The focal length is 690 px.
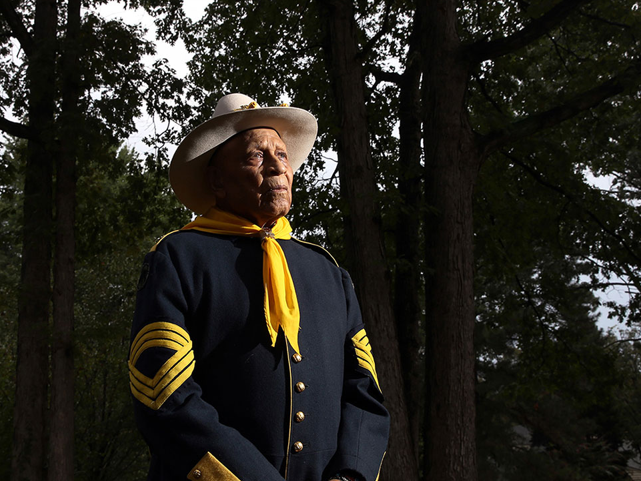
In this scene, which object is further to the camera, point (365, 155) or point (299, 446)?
point (365, 155)

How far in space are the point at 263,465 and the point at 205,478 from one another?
169 mm

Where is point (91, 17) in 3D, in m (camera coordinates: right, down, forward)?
(-3.69, -3.58, 11.10)

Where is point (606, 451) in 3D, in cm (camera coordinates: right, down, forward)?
(936, 690, 2288)

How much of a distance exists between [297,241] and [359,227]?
15.4 feet

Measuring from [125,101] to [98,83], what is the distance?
50 centimetres

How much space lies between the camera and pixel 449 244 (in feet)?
24.3

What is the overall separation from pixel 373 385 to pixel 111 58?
9.80 meters

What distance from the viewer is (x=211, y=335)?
2186mm

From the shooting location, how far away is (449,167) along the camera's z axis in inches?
300

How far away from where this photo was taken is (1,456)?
11.8 metres

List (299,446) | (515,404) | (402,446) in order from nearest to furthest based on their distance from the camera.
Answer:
(299,446)
(402,446)
(515,404)

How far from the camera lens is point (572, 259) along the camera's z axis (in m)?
18.7

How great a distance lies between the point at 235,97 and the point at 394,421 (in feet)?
15.6

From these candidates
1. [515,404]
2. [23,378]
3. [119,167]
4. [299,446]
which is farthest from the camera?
[515,404]

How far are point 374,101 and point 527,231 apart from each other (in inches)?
130

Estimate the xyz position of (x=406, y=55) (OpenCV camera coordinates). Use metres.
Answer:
(1.44, -3.11, 11.66)

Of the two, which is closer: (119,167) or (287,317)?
(287,317)

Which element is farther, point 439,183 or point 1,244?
point 1,244

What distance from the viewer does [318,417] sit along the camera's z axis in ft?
7.41

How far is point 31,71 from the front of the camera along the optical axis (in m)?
9.63

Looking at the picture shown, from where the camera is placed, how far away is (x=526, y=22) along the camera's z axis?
10.7m

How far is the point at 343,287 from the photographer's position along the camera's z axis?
2.69 meters
